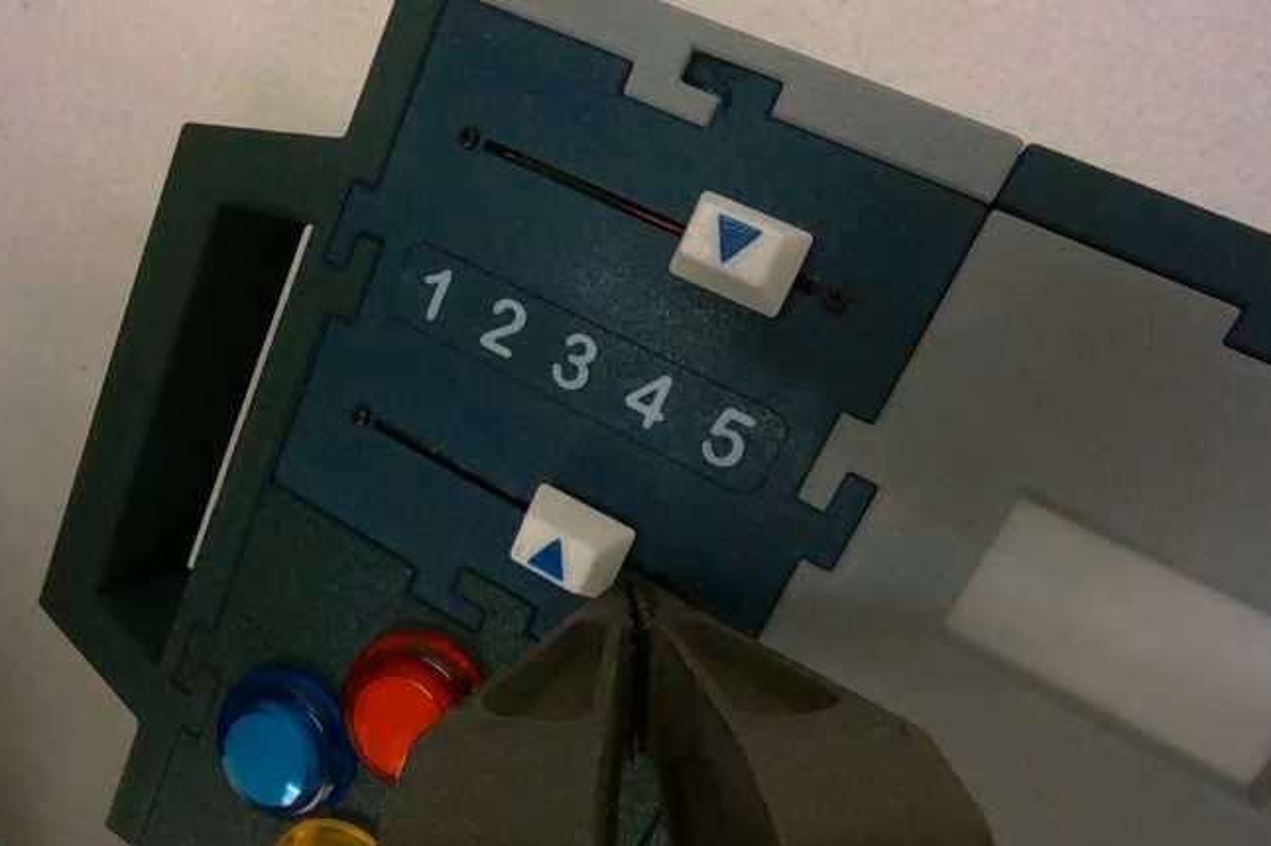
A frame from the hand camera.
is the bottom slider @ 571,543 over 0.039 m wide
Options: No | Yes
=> No
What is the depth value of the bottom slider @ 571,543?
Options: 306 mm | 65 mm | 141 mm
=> 141 mm
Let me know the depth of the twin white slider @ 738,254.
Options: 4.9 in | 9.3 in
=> 4.9 in
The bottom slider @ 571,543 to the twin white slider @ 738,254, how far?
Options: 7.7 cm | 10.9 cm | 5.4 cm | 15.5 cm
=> 5.4 cm
